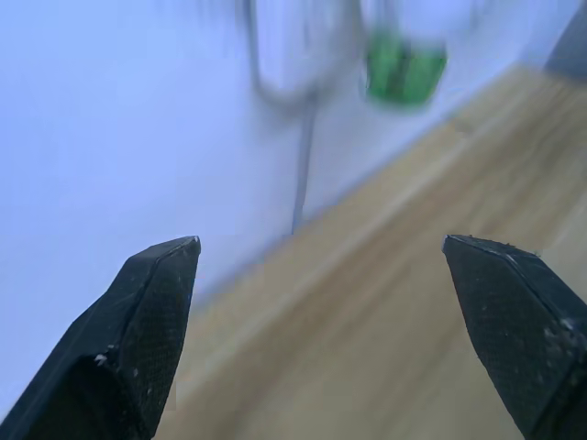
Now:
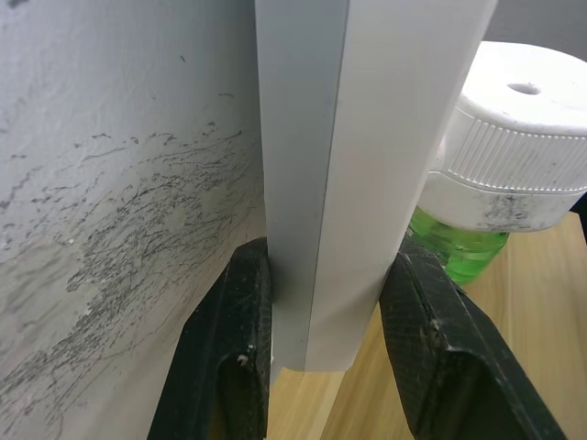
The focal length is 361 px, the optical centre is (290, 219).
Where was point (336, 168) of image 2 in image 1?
out of view
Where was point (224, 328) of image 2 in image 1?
on the gripper
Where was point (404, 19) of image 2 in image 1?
out of view
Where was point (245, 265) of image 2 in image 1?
on the gripper
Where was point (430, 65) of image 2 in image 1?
out of view
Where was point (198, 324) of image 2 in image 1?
on the gripper
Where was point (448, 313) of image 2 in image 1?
on the gripper
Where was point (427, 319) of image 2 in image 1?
on the gripper
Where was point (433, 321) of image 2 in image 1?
on the gripper
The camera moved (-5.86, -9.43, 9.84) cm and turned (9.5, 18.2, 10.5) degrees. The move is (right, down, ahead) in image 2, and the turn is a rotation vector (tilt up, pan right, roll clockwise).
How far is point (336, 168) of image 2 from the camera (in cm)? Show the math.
Match in image 1: out of view, so can't triangulate
Depth ≈ 6.1 cm
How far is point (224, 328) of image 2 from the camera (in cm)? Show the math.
Match in image 1: it moves with the camera, so can't triangulate
Depth ≈ 6.6 cm
